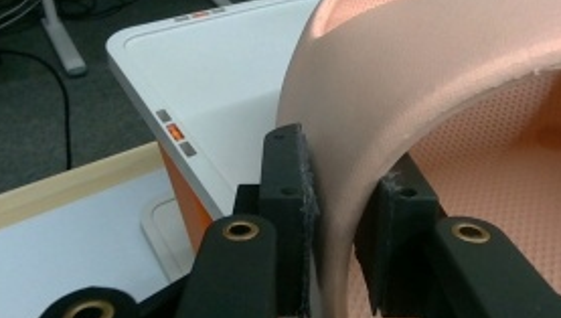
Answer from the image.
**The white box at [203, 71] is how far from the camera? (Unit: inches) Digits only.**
9.6

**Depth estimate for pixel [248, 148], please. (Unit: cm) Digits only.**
20.2

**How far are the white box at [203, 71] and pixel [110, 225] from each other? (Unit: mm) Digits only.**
191

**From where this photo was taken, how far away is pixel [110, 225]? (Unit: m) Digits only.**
0.370

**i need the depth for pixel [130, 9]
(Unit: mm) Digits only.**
1958

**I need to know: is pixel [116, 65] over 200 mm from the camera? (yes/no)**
Yes.

